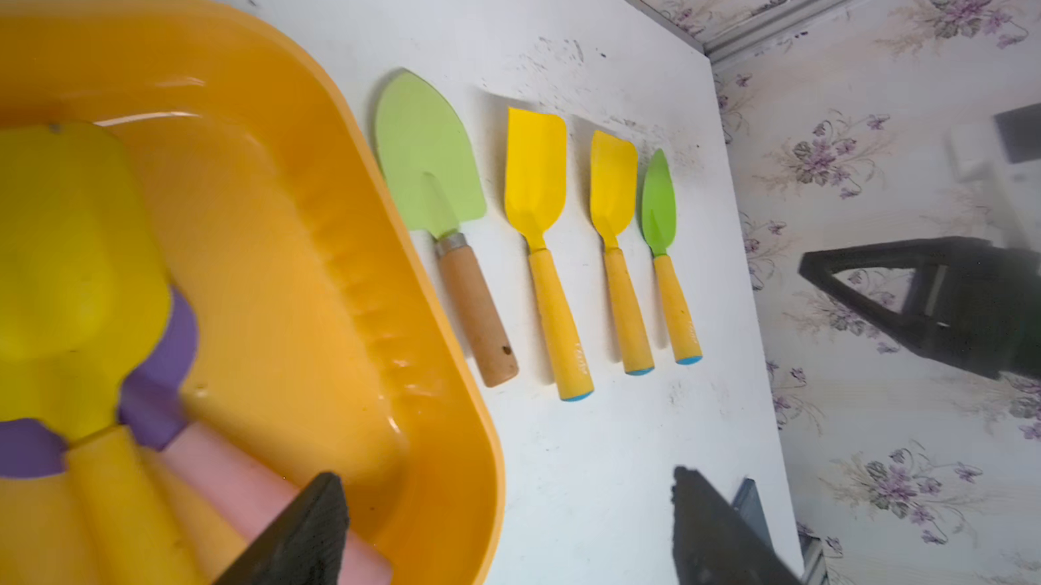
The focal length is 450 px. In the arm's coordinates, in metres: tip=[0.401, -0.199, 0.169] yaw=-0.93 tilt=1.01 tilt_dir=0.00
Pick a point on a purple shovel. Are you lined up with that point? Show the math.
Purple shovel: at (214, 462)
Going straight down, the gripper lands at: (281, 433)
Error right in the picture ≈ -0.027 m
Error up in the picture ≈ -0.007 m
Picture right, in the arm's axes = (cos(yaw), sin(yaw)) = (cos(-0.93), sin(-0.93)) = (0.598, -0.802)
Picture up, in the arm's axes = (-sin(yaw), cos(yaw)) = (0.802, 0.598)
Move = error right · picture right + error up · picture up = -0.027 · (0.598, -0.802) + (-0.007) · (0.802, 0.598) = (-0.022, 0.017) m
New position = tip + move = (0.401, -0.199) + (-0.022, 0.017) = (0.379, -0.182) m
Distance to move = √((-0.022)² + 0.017²) = 0.028 m
Lined up (within 0.02 m)? 0.028 ≥ 0.02, so no
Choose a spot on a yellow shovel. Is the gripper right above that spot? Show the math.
Yellow shovel: at (20, 276)
Going straight down, the gripper lands at: (281, 433)
Error right in the picture ≈ -0.092 m
Error up in the picture ≈ 0.052 m
Picture right, in the arm's axes = (cos(yaw), sin(yaw)) = (cos(-0.93), sin(-0.93)) = (0.598, -0.802)
Picture up, in the arm's axes = (-sin(yaw), cos(yaw)) = (0.802, 0.598)
Move = error right · picture right + error up · picture up = -0.092 · (0.598, -0.802) + 0.052 · (0.802, 0.598) = (-0.013, 0.105) m
New position = tip + move = (0.401, -0.199) + (-0.013, 0.105) = (0.388, -0.094) m
Distance to move = √((-0.013)² + 0.105²) = 0.106 m
Lined up (within 0.02 m)? 0.106 ≥ 0.02, so no
